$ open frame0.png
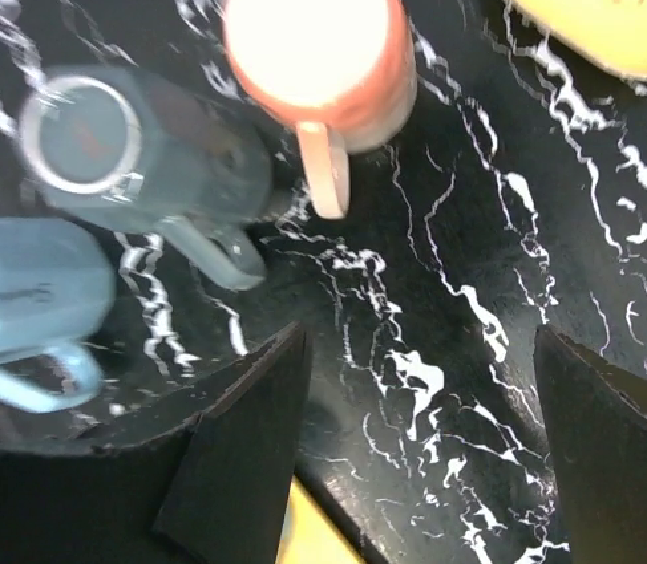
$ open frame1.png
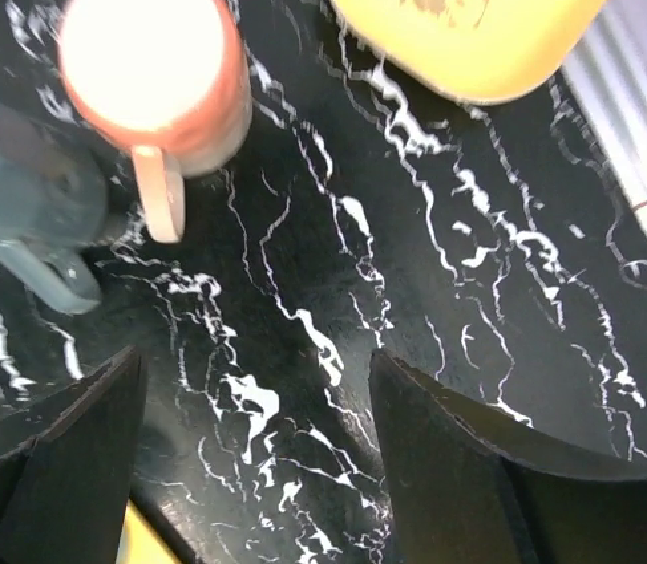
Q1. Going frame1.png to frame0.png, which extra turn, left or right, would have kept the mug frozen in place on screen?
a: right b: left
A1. a: right

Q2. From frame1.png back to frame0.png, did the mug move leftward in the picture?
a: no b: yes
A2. a: no

